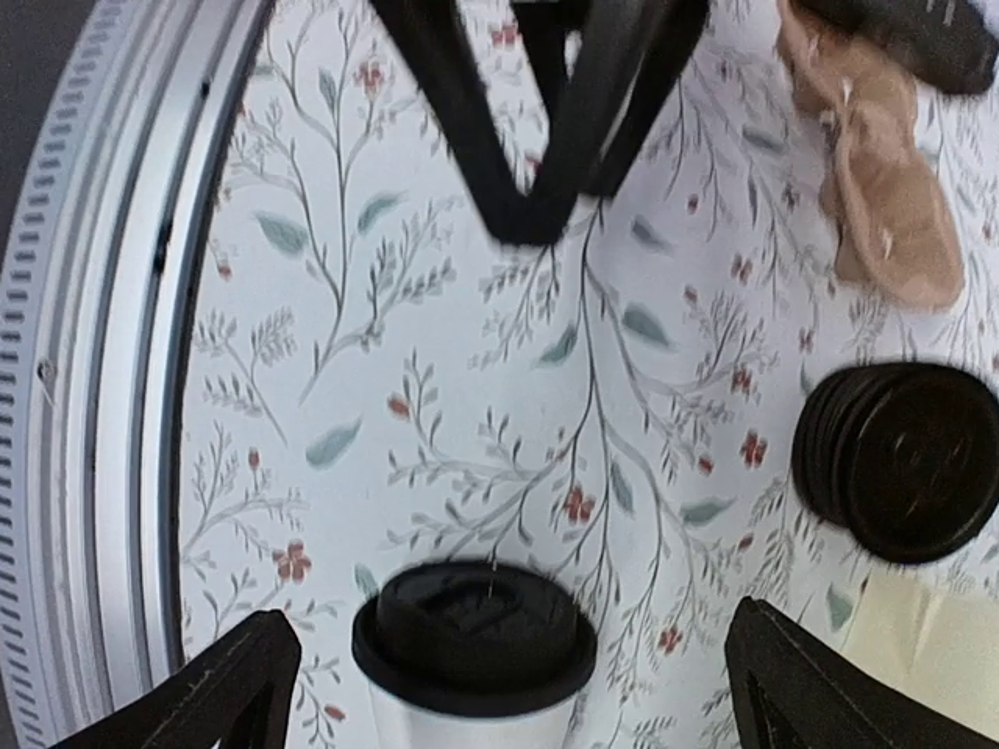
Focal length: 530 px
Q1. Which appears later when sweeping across the photo from left to right, the black lid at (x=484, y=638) or the brown cup carrier?
A1. the brown cup carrier

Q2. For a loop over y counting up from 0 in top-left-origin pixel coordinates, which is reached first, the black lid or the brown cup carrier?
A2. the brown cup carrier

Q3. If a scanner read the photo column by column starting from the right, which would it reach first: the black lid or the brown cup carrier?
A3. the brown cup carrier

